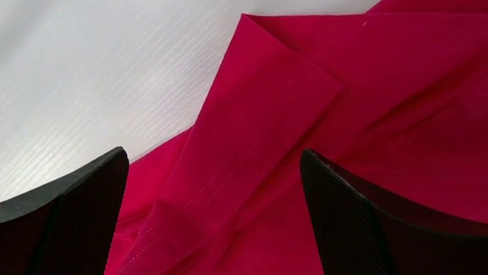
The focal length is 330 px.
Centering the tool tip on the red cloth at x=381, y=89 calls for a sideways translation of 0.079 metres to the right.
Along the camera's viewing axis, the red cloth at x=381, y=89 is 0.154 metres out.
